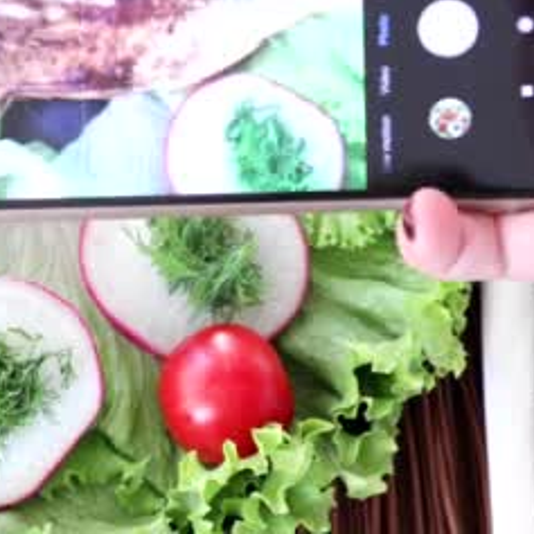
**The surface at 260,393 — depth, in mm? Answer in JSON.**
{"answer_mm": 595}

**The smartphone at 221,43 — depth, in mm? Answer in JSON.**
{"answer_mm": 576}

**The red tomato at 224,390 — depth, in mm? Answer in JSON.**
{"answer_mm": 591}

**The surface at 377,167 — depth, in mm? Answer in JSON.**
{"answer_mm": 560}

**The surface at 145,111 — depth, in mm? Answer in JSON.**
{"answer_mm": 577}

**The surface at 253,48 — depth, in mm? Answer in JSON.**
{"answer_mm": 575}

